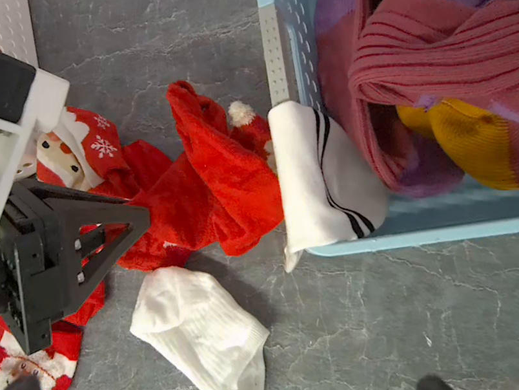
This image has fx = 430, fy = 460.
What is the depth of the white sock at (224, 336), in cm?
29.3
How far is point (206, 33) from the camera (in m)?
0.388
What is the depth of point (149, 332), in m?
0.319
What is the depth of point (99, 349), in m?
0.375
